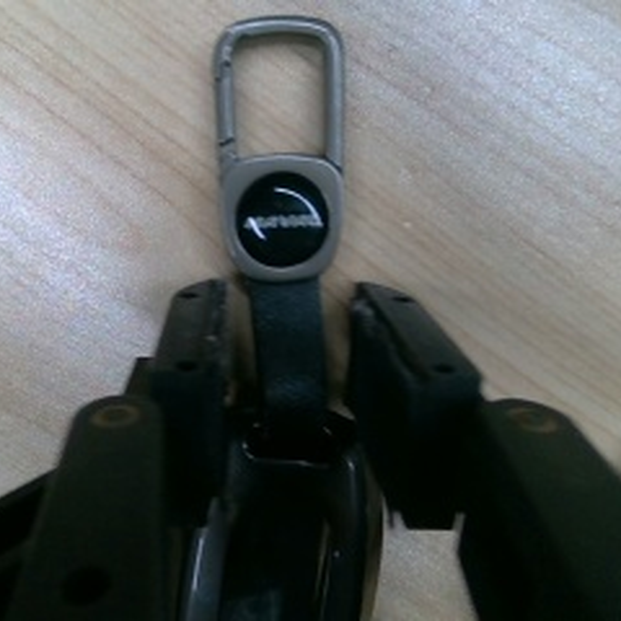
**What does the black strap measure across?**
0.4 in, roughly.

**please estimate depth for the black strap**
Estimated at 3.4 in.

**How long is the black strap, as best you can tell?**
My estimate is 1.1 in.

